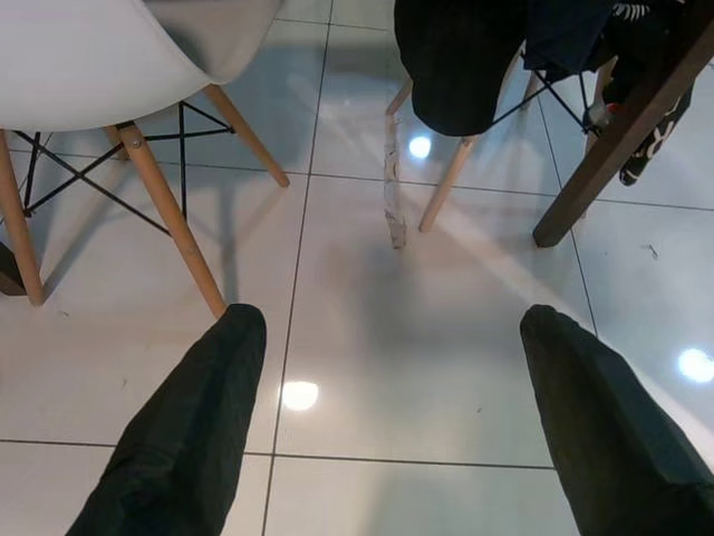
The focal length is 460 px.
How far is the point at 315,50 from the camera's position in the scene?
3.704 ft

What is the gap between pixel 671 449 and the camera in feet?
0.204

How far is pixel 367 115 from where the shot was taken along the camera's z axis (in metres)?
1.031

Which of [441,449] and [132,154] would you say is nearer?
[132,154]

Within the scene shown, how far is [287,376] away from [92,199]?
0.507m

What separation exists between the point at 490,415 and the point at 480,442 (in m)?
0.047

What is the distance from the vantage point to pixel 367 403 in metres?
0.713

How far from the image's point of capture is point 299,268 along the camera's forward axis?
0.824m

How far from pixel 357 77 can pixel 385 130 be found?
0.181 m

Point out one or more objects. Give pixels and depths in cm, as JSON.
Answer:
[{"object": "pale strip", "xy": [393, 184], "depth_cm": 93.7}]

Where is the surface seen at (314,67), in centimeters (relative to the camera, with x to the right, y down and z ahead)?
(-11.4, -48.1, 109.6)

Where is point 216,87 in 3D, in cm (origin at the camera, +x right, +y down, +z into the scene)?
(-20.9, -26.0, 65.9)

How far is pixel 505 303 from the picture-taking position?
32.68 inches

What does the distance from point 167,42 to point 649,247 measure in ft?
3.089

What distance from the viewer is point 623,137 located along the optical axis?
0.650 m

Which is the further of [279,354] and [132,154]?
[279,354]

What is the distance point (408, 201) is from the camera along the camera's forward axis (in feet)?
3.023

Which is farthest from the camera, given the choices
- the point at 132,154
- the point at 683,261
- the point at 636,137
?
the point at 683,261
